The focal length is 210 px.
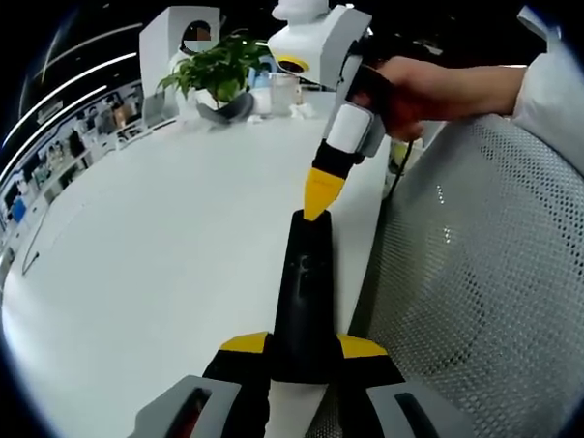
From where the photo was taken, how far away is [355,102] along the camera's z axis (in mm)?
126

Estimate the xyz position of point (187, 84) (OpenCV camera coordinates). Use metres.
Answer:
(-0.331, -0.422, 0.473)

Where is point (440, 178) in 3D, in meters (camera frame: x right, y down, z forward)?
(0.131, -0.039, 0.145)

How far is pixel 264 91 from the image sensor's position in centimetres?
53.5

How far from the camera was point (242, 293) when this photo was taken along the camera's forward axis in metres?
0.148

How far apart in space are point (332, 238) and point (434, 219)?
3.75 inches

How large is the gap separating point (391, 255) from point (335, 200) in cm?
9.2

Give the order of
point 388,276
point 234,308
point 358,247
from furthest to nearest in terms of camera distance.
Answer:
point 358,247, point 388,276, point 234,308

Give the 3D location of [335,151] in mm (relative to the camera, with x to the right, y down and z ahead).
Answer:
(33, -52, 148)

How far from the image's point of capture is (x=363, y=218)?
0.209 m

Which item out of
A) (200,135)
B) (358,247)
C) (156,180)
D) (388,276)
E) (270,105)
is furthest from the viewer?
(270,105)

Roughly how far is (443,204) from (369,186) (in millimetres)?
132

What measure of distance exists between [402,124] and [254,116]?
1.648 feet

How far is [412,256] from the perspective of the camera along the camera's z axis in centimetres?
14.5

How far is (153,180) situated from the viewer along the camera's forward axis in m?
0.313

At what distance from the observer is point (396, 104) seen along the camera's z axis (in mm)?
126

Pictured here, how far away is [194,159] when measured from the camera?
0.360 meters

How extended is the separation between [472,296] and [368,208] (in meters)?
0.157

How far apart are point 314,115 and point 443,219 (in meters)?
0.539

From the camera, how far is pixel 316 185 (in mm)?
164

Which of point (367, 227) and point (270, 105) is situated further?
point (270, 105)

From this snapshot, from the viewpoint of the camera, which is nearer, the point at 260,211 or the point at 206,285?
the point at 206,285

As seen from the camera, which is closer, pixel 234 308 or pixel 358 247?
pixel 234 308
